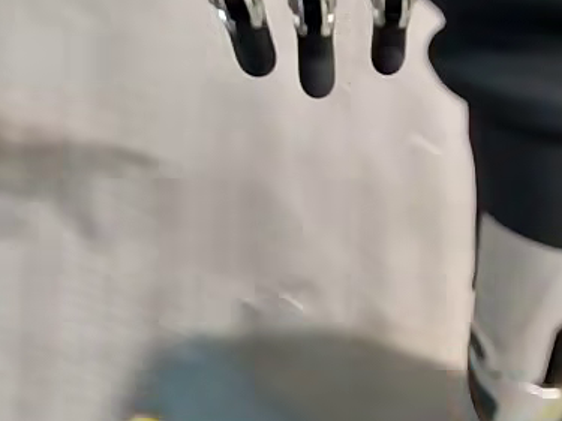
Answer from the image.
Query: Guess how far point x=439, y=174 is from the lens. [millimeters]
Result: 765 mm
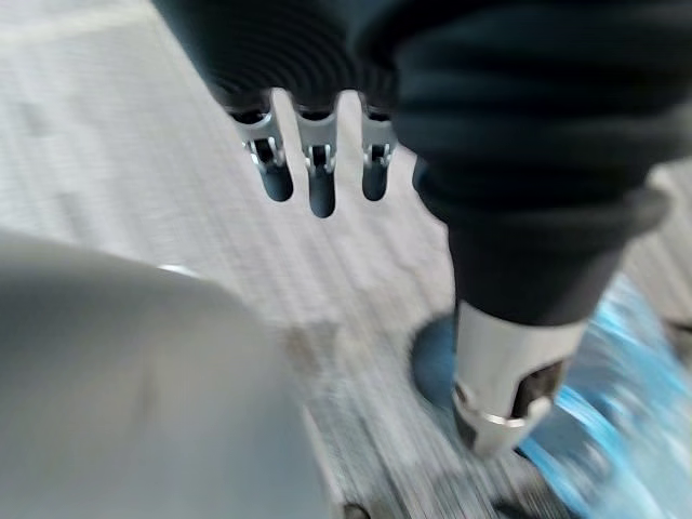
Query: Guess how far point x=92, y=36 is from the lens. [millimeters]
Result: 613 mm
